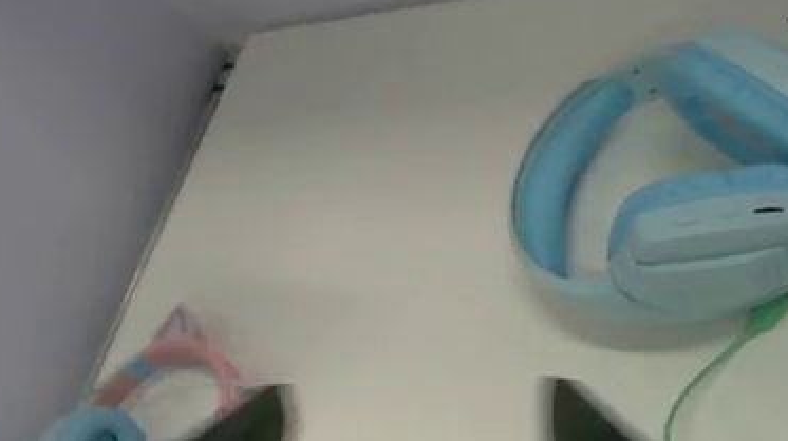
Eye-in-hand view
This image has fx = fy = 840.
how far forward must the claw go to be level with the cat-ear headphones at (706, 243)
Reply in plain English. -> 20.9 cm from the fingertips.
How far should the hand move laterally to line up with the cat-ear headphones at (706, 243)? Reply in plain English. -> For the cat-ear headphones at (706, 243): 13.9 cm to the right.
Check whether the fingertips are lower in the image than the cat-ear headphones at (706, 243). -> Yes.
